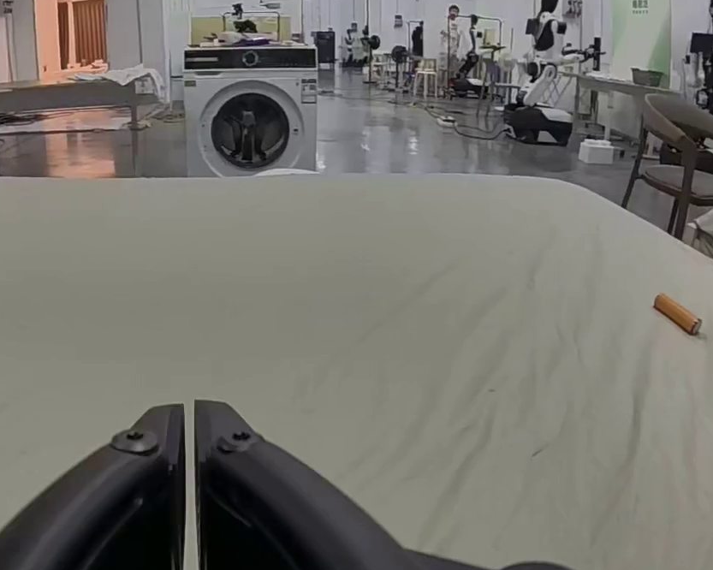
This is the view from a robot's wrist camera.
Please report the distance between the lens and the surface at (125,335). Roughly 44 cm.
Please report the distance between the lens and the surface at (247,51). Roughly 180 cm.
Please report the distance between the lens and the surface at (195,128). Roughly 190 cm.
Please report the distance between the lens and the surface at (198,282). Roughly 55 cm.
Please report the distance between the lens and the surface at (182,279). Roughly 55 cm.
